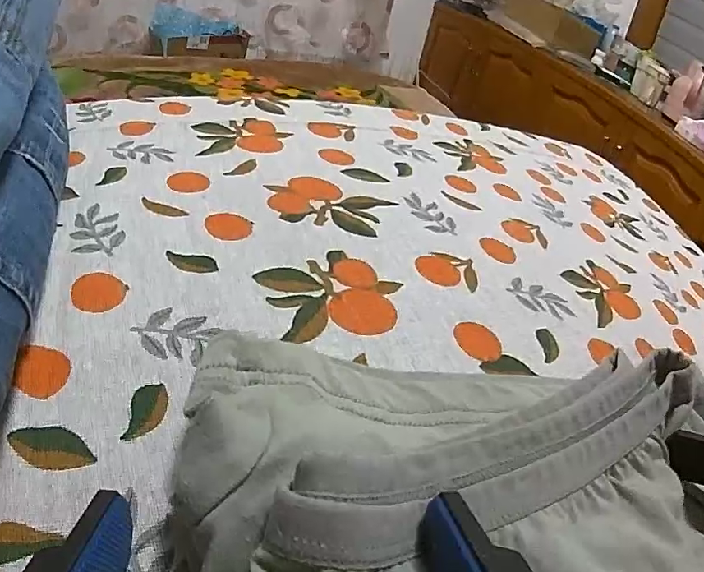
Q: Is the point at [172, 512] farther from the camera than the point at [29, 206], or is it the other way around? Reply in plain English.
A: The point at [29, 206], I'd say.
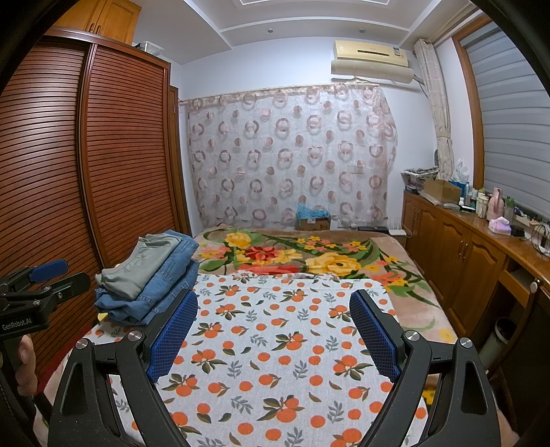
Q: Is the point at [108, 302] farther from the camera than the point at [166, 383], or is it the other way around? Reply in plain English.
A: The point at [108, 302], I'd say.
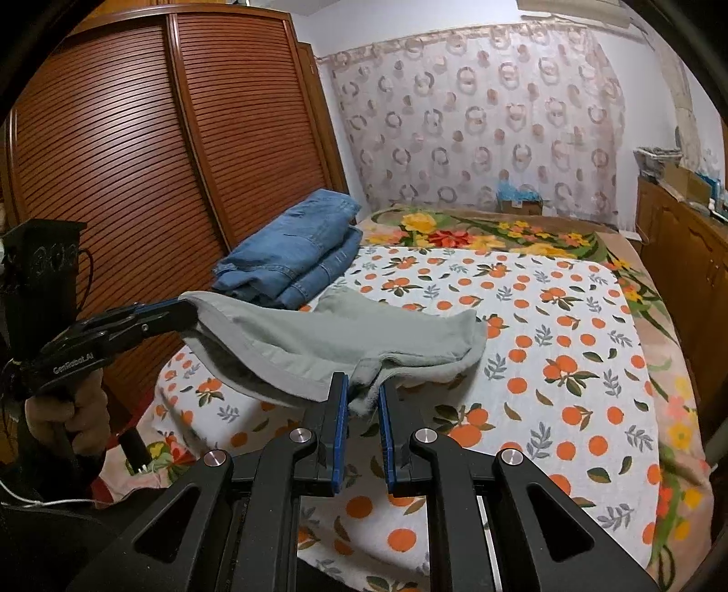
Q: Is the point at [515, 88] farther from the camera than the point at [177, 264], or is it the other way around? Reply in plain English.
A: The point at [515, 88], I'd say.
